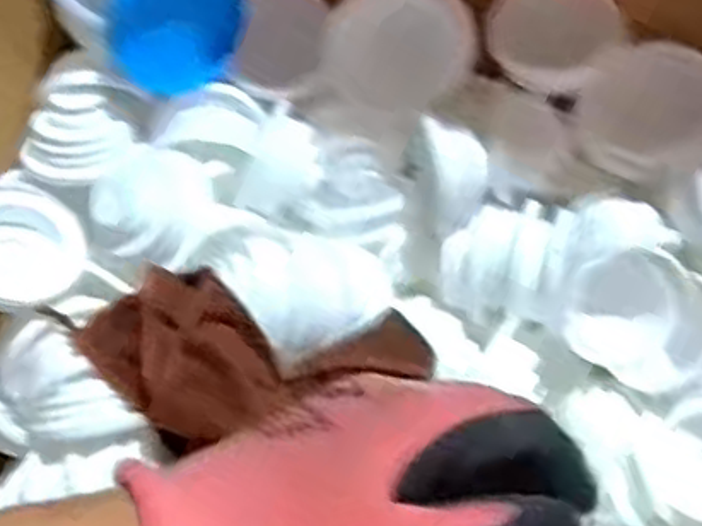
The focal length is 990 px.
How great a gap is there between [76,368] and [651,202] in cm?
34.3

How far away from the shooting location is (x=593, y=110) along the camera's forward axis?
0.595 meters

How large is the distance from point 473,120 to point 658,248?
0.127 meters

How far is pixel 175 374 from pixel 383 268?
162 mm

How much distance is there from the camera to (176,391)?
1.596ft

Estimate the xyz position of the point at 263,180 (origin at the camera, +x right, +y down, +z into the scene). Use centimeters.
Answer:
(-5.2, -4.8, 57.5)

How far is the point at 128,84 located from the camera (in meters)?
0.569

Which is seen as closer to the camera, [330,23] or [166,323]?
[166,323]

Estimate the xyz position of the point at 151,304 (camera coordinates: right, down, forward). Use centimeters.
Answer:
(-10.3, 2.1, 49.9)

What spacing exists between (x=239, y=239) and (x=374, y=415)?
0.259 metres

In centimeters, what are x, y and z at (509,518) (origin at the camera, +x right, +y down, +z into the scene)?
(4.5, 7.4, 29.4)

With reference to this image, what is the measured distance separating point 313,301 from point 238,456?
259 millimetres

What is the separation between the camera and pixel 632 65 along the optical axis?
587 millimetres

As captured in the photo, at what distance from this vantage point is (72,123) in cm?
56.4

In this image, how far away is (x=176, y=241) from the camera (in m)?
0.525

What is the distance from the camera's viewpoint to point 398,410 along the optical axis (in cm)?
30.2

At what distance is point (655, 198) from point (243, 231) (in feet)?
0.795

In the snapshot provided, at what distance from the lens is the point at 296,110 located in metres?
0.592

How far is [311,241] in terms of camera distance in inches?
22.19
